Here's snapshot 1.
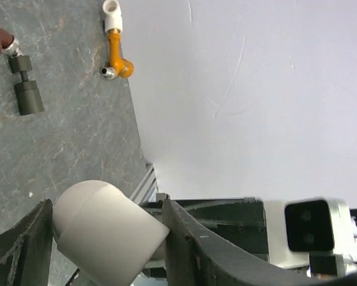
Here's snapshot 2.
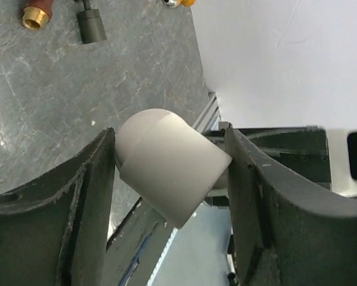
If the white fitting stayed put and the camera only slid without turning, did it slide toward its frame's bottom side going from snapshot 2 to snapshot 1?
no

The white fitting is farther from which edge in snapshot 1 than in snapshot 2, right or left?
right

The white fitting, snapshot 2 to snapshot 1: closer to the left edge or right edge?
left edge

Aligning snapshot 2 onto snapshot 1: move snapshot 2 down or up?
down

